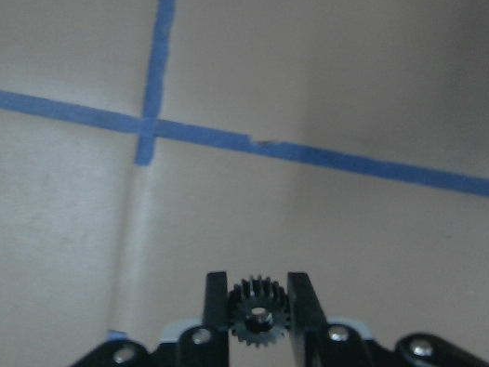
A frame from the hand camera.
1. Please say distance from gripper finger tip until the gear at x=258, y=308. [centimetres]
2.4
